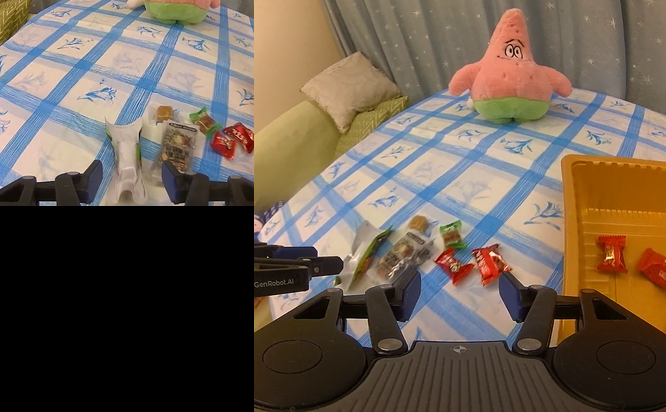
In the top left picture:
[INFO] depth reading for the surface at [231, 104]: 31cm
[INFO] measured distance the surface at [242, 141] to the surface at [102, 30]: 36cm
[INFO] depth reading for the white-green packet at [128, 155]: 22cm
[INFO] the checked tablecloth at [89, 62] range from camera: 36cm
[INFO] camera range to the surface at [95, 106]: 29cm
